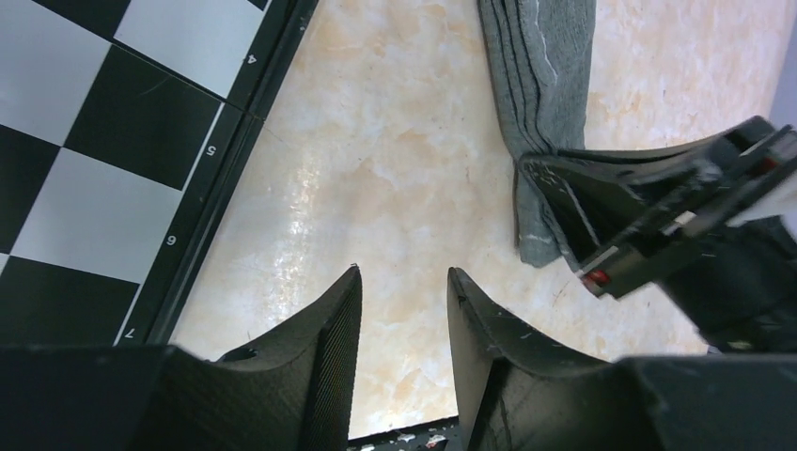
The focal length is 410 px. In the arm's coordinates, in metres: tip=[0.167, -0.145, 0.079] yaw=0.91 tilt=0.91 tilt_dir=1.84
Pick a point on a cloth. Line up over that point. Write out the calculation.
Cloth: pixel (538, 30)
Going straight down, the gripper lands at: (320, 243)
Error right in the image: about 0.128 m
Error up in the image: about 0.115 m
Image right, in the arm's axes = (cos(yaw), sin(yaw)) = (cos(0.91), sin(0.91)) = (0.614, 0.790)
Image up, in the arm's axes = (-sin(yaw), cos(yaw)) = (-0.790, 0.614)
Move = error right * image right + error up * image up = 0.128 * (0.614, 0.790) + 0.115 * (-0.790, 0.614) = (-0.012, 0.172) m
New position = tip + move = (0.167, -0.145) + (-0.012, 0.172) = (0.155, 0.027) m
Distance to move = sqrt((-0.012)^2 + 0.172^2) = 0.172 m
Already lined up (within 0.02 m)? 0.172 >= 0.02, so no
